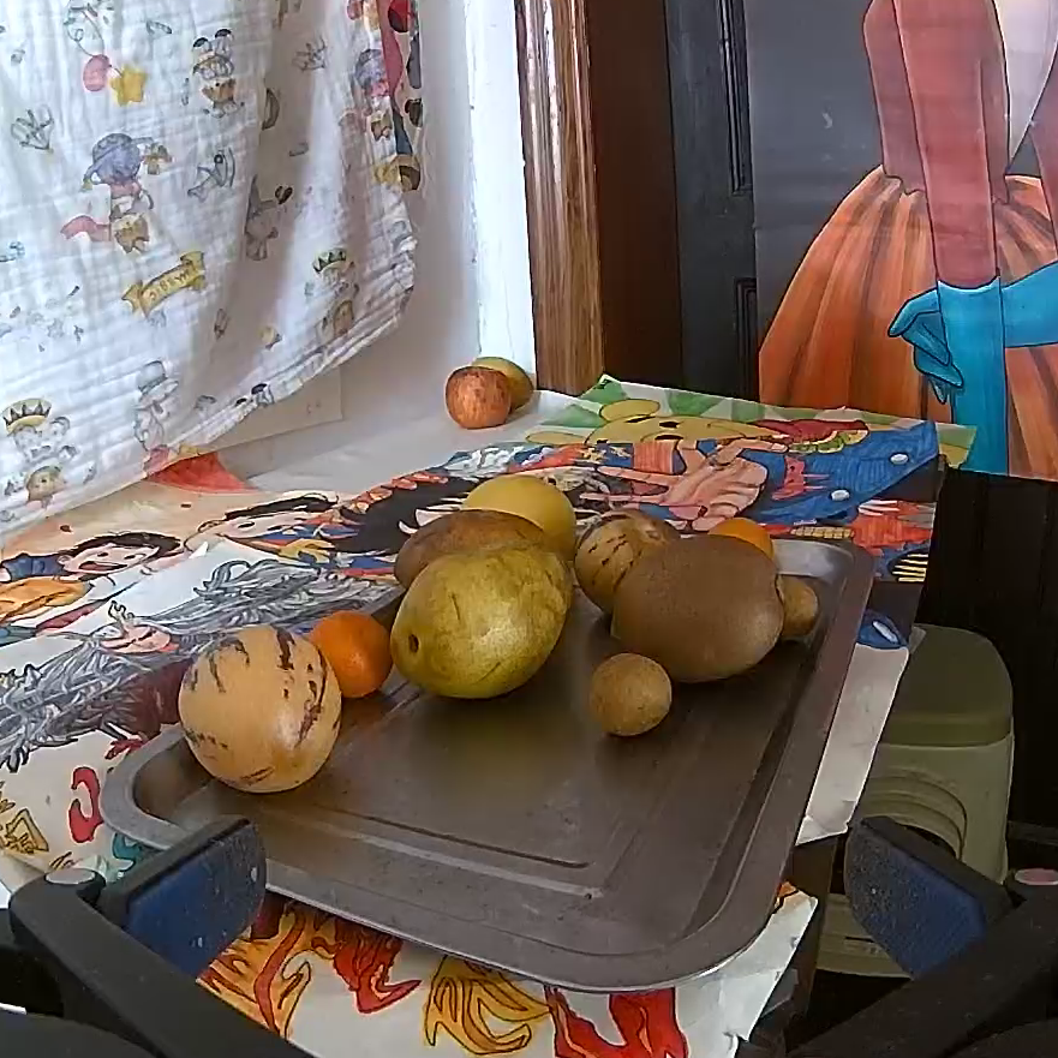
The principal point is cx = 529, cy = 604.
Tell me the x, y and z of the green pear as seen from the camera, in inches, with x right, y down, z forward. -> (-0.9, 0.1, 11.8)
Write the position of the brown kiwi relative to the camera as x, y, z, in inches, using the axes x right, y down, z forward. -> (2.0, 0.0, 12.0)
